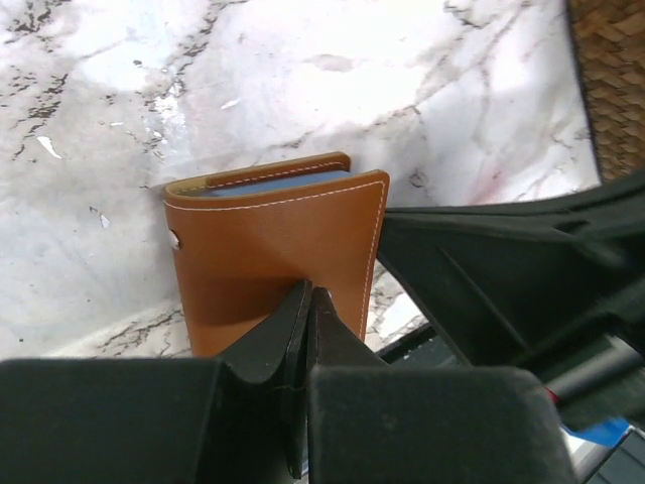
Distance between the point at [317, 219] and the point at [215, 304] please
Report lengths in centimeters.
4.7
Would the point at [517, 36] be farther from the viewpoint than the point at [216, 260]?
Yes
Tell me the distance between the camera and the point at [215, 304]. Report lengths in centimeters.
13.8
